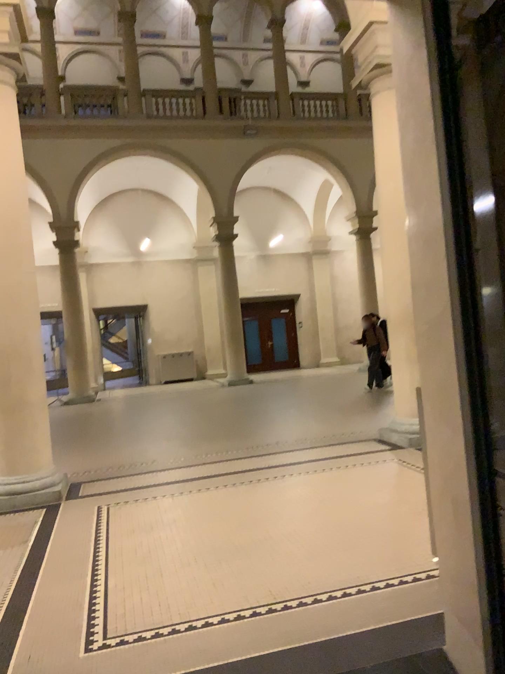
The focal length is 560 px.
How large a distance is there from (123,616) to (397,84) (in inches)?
108

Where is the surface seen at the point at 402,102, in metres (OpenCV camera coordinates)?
(0.58, -0.87, 2.16)

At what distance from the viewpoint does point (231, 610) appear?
272 centimetres

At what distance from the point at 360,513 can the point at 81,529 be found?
2024mm

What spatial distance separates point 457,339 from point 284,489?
3.46m

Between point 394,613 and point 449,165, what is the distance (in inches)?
81.4

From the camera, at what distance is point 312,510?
13.4ft

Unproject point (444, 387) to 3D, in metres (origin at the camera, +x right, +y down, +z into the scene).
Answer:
(0.75, 0.22, 2.19)

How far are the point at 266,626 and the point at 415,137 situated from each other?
7.20 ft

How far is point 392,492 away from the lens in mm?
4344

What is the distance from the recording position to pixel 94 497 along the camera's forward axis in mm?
4898

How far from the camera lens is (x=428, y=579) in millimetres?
2848

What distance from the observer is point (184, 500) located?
4641 mm

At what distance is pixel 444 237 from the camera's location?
157cm

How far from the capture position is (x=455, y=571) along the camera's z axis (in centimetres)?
238

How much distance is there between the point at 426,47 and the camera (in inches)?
66.9

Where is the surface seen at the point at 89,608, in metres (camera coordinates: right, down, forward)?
(-0.83, 1.43, 2.89)

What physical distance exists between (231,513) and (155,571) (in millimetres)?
1017
